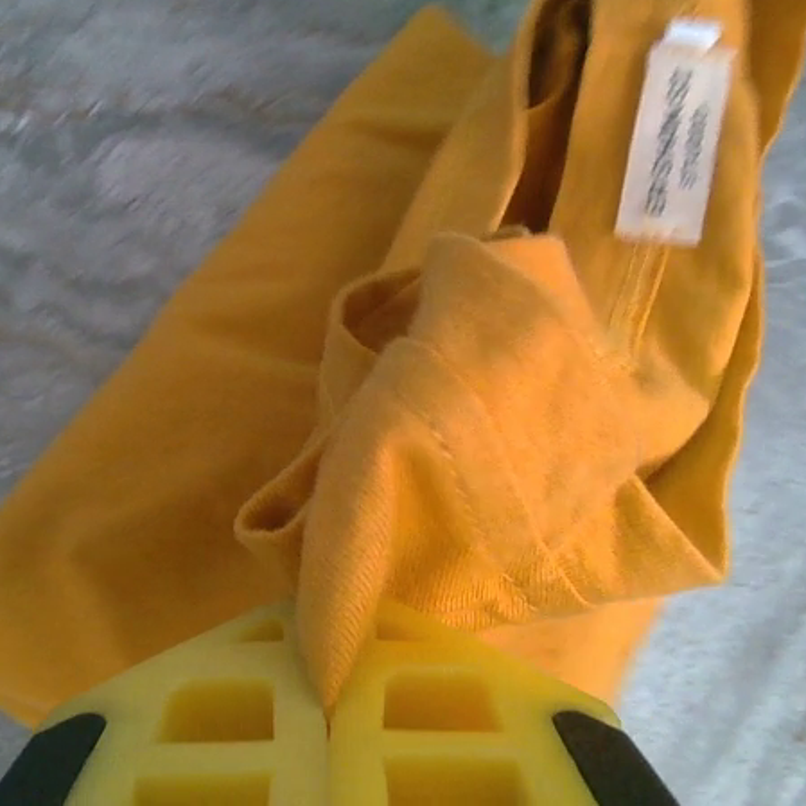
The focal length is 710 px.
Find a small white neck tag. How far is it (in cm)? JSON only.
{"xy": [670, 169], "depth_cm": 14.4}
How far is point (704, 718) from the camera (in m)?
0.255
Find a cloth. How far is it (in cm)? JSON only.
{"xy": [431, 394], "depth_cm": 7.5}
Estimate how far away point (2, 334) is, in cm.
18.8
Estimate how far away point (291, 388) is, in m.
0.208
